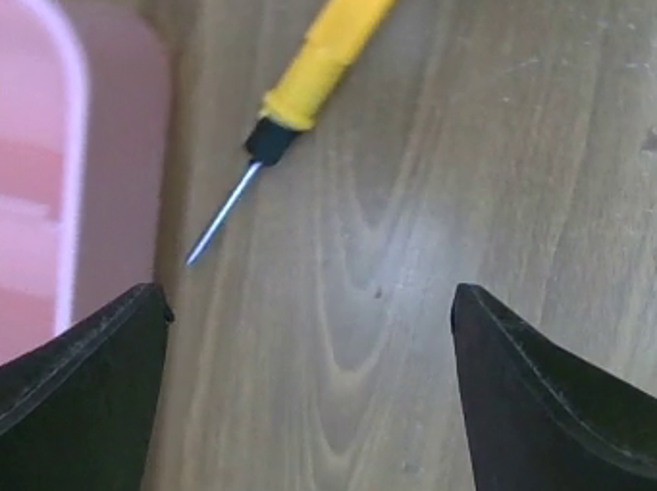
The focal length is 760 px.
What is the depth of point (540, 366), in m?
0.099
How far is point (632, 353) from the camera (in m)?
0.264
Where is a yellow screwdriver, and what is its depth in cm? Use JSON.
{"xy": [330, 47], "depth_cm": 23.9}
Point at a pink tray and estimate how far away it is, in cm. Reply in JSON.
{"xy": [112, 122], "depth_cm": 21.7}
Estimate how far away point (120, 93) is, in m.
0.220
